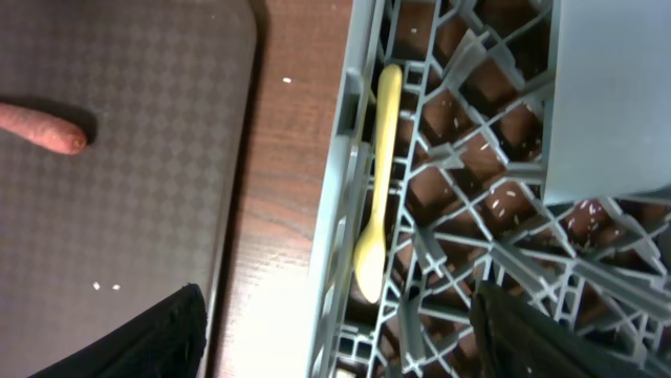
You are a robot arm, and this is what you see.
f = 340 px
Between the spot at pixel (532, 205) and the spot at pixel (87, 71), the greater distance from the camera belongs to the spot at pixel (87, 71).
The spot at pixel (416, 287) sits 244 mm from the camera.
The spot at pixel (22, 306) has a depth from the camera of 317 mm.
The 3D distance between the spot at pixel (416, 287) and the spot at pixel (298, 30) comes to 212 mm.
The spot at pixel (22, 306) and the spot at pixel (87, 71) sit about 227 mm from each other.
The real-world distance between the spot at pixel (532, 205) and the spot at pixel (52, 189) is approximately 396 mm.
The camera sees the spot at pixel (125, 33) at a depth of 285 mm.
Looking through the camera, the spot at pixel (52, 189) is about 304 mm away.
